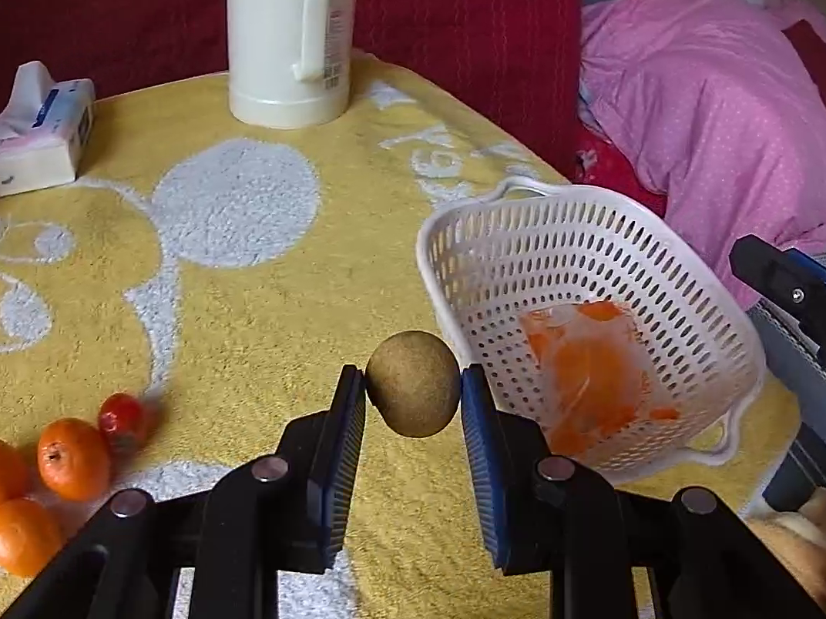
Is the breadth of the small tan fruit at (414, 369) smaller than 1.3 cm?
No
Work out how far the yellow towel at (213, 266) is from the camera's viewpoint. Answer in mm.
287 mm
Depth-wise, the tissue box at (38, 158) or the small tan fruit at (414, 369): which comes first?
The small tan fruit
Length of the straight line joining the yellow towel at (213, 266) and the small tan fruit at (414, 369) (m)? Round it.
0.21 m
